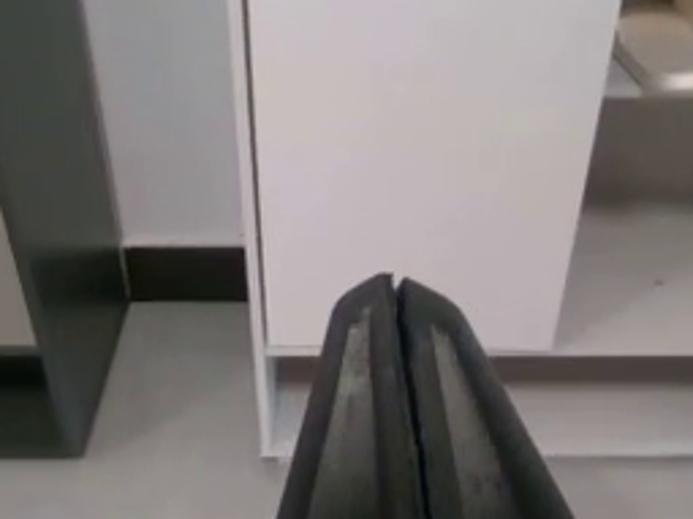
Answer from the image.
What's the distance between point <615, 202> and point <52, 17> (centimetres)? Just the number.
51.1
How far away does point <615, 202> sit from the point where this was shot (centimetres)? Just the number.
85.8
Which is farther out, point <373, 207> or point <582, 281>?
point <582, 281>
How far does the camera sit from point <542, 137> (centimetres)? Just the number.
59.8
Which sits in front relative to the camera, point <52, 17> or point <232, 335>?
point <52, 17>
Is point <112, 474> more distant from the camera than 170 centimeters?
no
